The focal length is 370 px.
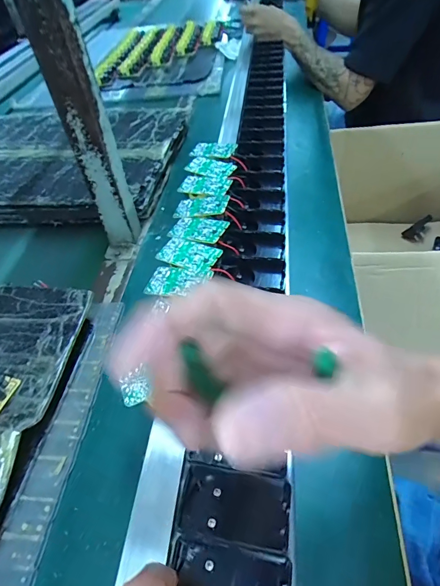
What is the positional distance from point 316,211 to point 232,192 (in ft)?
0.535

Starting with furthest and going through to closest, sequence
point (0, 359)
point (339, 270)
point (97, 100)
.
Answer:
point (339, 270)
point (97, 100)
point (0, 359)

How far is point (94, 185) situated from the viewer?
0.475 m

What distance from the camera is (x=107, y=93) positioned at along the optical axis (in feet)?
3.141

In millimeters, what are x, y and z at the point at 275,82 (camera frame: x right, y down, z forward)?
(108, -408, 726)

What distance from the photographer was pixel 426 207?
91.4cm

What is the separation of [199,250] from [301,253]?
0.172 metres

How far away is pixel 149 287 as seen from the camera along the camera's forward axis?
1.214 feet

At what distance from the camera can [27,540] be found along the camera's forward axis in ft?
0.987

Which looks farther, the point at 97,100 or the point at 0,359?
the point at 97,100

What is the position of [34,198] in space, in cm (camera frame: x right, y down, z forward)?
(-28.1, -14.3, 56.6)

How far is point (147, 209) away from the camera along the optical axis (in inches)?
22.81

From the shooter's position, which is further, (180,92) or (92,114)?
(180,92)

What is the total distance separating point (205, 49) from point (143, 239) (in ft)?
2.803

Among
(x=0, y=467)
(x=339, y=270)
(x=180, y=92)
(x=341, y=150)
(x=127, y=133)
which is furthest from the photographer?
(x=180, y=92)

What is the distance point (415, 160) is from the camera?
825 mm

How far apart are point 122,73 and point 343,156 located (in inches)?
25.15

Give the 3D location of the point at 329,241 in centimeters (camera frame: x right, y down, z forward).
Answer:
(15.4, -7.2, 52.4)

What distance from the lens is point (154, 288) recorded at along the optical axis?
14.44 inches

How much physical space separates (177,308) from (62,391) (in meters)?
0.304

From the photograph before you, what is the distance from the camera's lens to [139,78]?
1.005 meters

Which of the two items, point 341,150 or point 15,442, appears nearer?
point 15,442

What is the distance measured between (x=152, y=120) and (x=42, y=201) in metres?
0.300
